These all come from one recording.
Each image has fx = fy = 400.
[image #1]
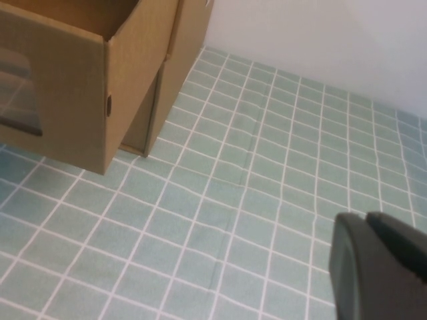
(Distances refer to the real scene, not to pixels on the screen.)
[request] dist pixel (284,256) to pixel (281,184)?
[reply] 12 centimetres
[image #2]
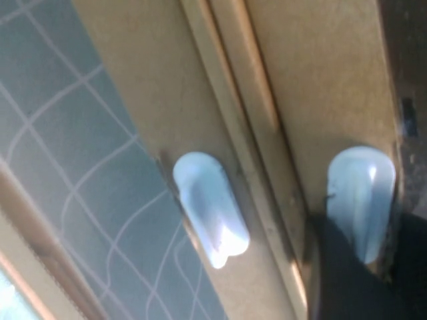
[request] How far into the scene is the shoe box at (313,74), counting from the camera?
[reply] 9 centimetres
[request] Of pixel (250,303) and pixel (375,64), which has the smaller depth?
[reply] pixel (375,64)
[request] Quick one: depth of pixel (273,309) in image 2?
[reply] 13 centimetres
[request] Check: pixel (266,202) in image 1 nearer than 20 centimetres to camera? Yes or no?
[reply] no
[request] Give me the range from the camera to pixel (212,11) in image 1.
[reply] 74 centimetres
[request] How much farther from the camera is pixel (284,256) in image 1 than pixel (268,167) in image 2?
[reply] 36 centimetres
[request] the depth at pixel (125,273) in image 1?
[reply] 40 centimetres
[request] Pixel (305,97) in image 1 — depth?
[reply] 74 centimetres
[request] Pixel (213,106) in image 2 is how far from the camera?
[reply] 10 centimetres
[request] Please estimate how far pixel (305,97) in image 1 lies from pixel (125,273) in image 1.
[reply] 48 centimetres
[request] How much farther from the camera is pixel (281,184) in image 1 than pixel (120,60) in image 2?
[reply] 45 centimetres
